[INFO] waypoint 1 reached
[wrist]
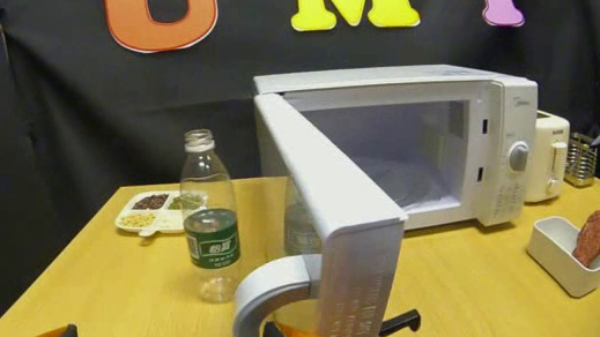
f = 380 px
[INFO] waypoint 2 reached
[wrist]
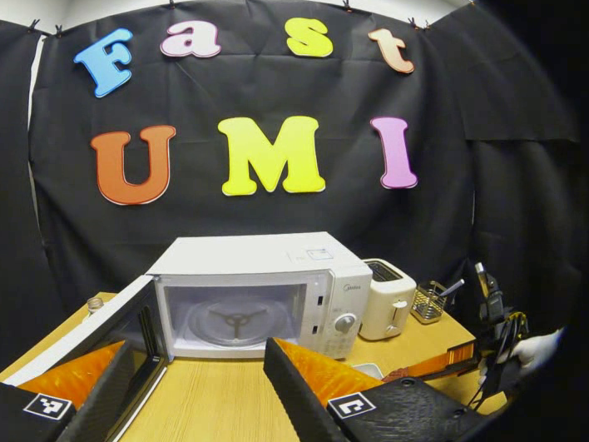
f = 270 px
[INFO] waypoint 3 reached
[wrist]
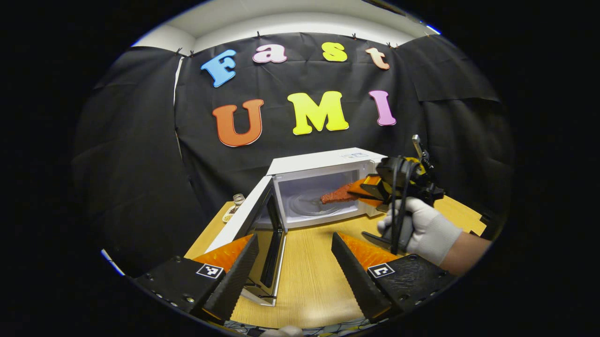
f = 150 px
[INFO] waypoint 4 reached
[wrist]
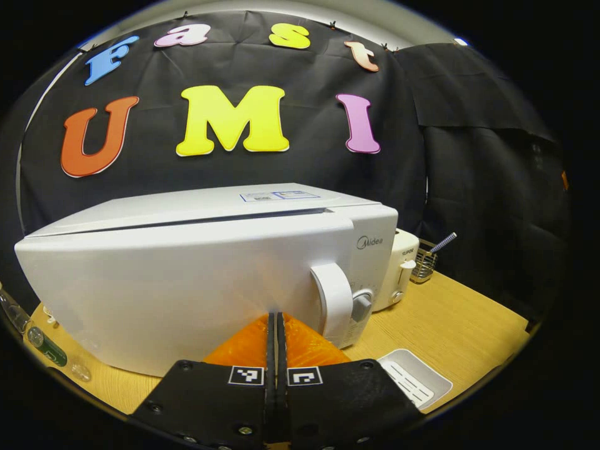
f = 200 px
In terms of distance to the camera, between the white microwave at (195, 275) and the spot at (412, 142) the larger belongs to the spot at (412, 142).
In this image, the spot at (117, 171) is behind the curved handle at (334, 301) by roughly 252 millimetres.
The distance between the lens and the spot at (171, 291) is 105 millimetres.
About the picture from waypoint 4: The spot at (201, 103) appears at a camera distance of 458 millimetres.
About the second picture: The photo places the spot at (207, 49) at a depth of 764 millimetres.
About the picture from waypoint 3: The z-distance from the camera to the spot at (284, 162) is 553 millimetres.
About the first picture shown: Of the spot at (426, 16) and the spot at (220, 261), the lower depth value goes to the spot at (220, 261).
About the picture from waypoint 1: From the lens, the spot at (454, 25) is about 900 millimetres away.
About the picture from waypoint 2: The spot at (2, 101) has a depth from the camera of 391 millimetres.
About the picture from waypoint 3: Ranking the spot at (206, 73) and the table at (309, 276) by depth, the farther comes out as the spot at (206, 73).
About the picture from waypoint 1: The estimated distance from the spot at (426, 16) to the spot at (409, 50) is 129 millimetres.
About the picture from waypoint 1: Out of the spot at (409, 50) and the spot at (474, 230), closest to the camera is the spot at (474, 230).
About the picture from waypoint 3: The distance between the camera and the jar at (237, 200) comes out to 349 millimetres.
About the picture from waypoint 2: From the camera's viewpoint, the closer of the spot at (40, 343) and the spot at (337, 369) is the spot at (337, 369).
